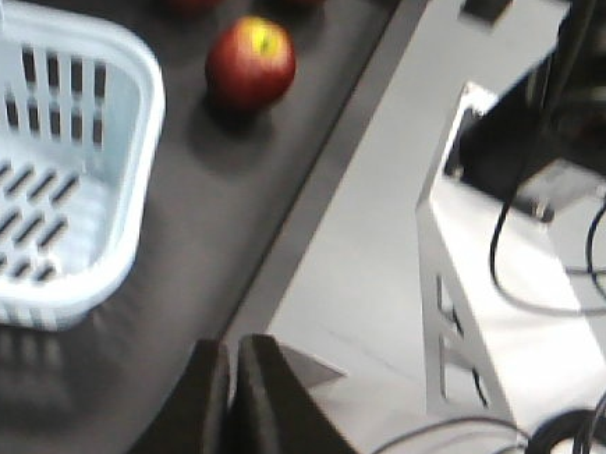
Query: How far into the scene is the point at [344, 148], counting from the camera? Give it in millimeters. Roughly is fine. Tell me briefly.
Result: Somewhere near 562 mm.
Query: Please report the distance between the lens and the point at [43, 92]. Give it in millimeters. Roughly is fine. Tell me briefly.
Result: Around 490 mm.
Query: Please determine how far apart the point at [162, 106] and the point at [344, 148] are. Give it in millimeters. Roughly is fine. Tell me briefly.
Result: Looks like 177 mm.
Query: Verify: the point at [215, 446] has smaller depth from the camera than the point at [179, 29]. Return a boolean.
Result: true
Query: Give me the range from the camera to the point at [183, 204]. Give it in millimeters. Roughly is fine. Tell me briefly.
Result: Estimated at 571 mm.
